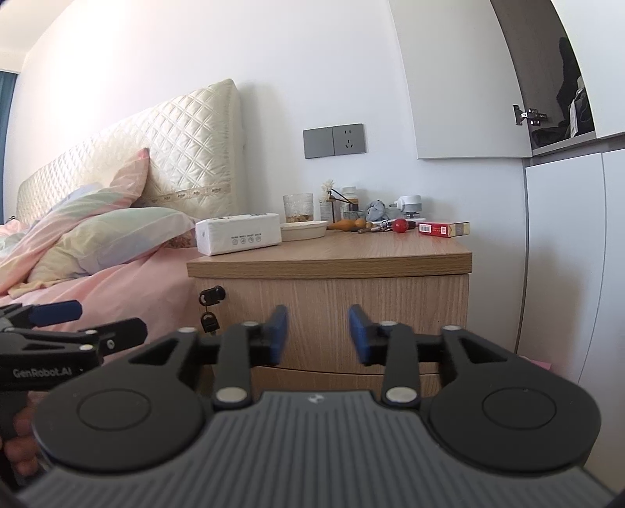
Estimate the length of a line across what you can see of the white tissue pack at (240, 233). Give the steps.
Actual size ~ 15.1 cm
Edges: (196, 239), (280, 228)
Apparent size = sqrt((280 - 196)**2 + (239 - 228)**2) = 85 px
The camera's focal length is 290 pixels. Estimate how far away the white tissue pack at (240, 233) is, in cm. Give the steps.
Distance from the camera = focal length * actual size / apparent size = 290 * 15.1 / 85 = 51.5 cm
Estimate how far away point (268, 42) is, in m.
0.773
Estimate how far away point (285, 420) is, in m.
0.049
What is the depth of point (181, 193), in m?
0.747
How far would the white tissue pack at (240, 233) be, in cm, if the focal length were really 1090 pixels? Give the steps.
Distance from the camera = focal length * actual size / apparent size = 1090 * 15.1 / 85 = 193.6 cm
